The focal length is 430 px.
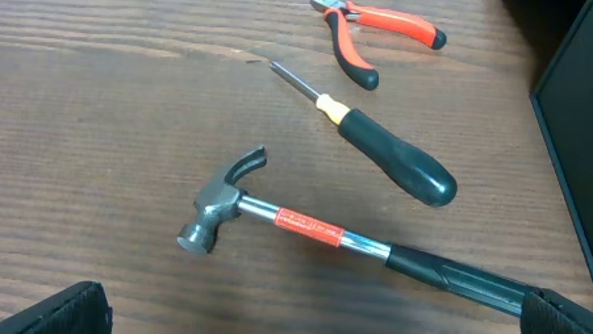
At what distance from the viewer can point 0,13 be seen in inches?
13.05

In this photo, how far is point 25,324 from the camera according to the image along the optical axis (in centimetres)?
7.4

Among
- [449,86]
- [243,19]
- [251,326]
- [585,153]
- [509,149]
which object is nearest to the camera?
[251,326]

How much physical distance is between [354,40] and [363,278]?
18.2 centimetres

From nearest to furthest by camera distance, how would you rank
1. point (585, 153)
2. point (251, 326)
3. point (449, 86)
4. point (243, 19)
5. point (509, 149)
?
point (251, 326) → point (585, 153) → point (509, 149) → point (449, 86) → point (243, 19)

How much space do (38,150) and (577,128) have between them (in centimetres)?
30.8

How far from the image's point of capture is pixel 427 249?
0.708 ft

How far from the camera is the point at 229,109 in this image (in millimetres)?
273

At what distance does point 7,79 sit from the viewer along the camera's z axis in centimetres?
29.0

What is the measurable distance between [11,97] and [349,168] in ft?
0.722

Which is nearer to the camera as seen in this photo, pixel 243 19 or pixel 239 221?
pixel 239 221

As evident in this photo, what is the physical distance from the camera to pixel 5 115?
0.272 m

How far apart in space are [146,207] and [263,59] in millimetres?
131

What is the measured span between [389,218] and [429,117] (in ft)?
0.264

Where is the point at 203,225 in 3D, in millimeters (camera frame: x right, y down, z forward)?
(-46, 29, 214)

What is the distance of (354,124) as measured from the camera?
0.250m

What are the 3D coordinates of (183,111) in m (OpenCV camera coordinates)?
(-0.071, -0.035, 0.272)

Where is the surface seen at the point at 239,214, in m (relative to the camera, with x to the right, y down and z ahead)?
(-0.029, 0.025, 0.226)

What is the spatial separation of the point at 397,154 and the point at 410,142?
0.027 metres

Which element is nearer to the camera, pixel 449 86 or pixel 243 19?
pixel 449 86

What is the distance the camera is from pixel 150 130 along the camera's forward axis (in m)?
0.263

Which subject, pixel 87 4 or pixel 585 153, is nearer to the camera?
pixel 585 153

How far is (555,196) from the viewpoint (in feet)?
0.764
